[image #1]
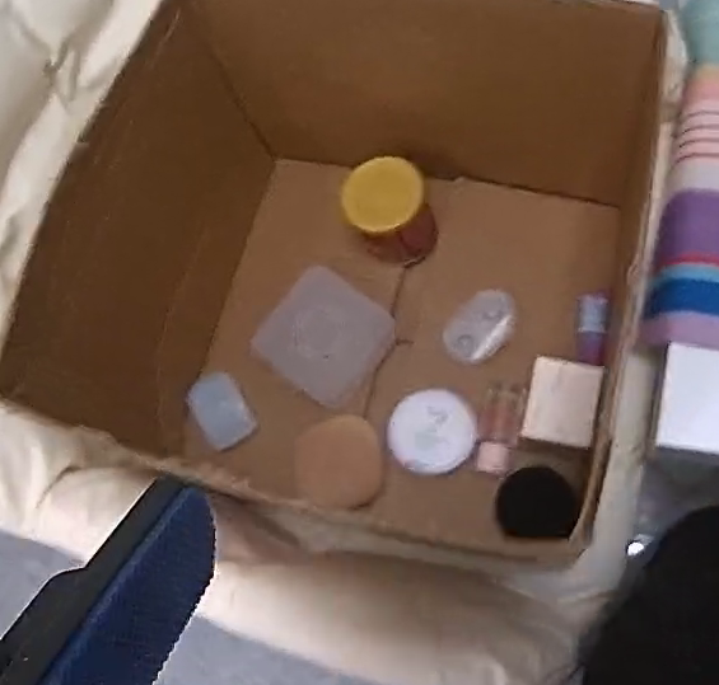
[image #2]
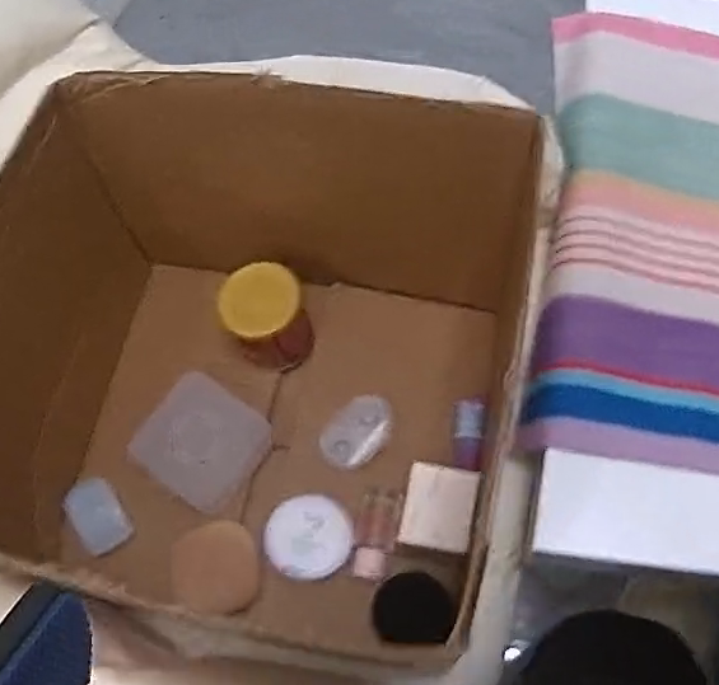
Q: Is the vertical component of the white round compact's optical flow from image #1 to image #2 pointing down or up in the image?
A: Down.
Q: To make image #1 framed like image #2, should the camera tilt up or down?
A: Up.
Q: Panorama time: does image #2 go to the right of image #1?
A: Yes.
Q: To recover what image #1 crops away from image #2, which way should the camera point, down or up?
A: Up.
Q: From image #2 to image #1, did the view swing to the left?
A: Yes.
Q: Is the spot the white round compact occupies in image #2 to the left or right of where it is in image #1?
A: Left.
